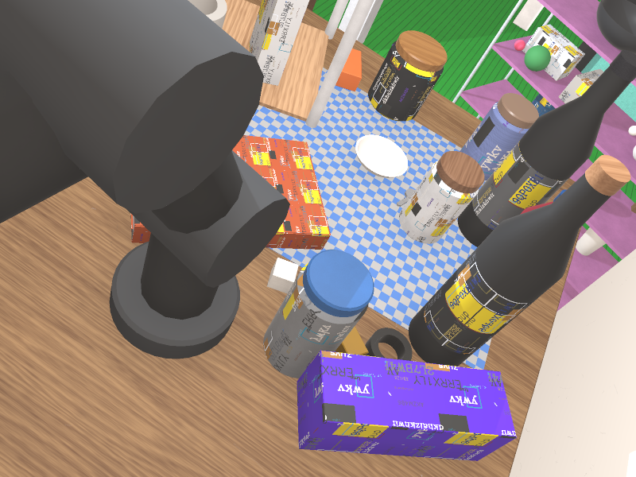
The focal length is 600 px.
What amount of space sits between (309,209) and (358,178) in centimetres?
13.7

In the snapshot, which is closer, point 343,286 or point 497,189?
point 343,286

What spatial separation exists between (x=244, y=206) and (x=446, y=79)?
99.99 inches

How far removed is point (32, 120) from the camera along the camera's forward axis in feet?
0.894

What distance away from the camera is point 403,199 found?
0.837m

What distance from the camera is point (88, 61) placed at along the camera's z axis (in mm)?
252

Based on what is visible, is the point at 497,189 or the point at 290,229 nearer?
the point at 290,229

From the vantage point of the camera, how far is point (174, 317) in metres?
0.574

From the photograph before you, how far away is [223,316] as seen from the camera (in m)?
0.595

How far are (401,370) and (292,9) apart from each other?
48.8 cm

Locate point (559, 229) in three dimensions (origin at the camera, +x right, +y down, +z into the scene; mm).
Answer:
(211, -8, 528)

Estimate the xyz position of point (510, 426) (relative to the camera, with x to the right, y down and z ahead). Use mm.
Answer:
(187, 183, 586)

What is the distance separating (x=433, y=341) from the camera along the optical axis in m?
0.663

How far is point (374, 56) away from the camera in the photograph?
1037mm

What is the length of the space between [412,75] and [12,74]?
0.682 m

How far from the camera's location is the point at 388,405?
1.817ft

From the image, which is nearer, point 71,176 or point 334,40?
point 71,176
